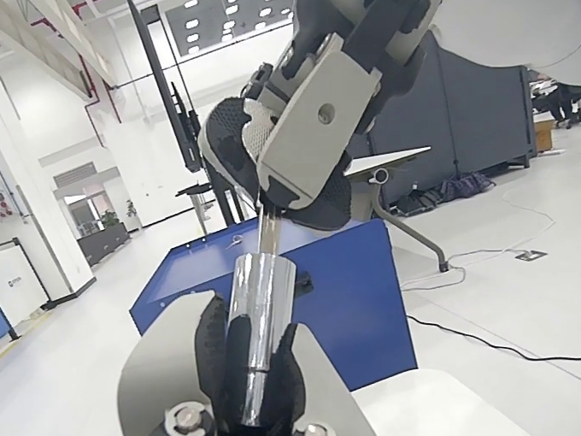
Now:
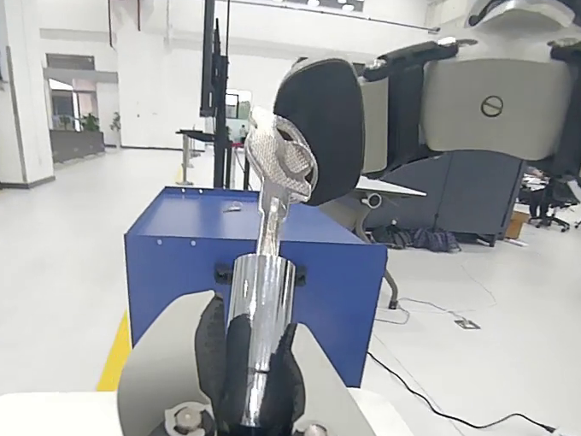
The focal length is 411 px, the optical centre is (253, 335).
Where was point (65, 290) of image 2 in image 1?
hidden
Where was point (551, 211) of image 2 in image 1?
[576, 106]
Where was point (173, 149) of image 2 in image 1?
[186, 210]
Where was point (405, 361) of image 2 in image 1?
[477, 318]
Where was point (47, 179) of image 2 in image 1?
[90, 282]
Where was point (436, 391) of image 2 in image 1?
[522, 337]
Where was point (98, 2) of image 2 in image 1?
[78, 114]
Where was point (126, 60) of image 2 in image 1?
[119, 152]
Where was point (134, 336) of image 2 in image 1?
hidden
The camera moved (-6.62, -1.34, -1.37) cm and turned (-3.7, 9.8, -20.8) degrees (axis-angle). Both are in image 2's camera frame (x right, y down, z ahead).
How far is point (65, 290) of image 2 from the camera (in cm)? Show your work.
In image 1: hidden, so can't triangulate
Depth: about 251.1 cm
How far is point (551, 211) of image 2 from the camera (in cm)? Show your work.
In image 1: (576, 106)
Lens distortion: too large to triangulate
Depth: about 532.4 cm
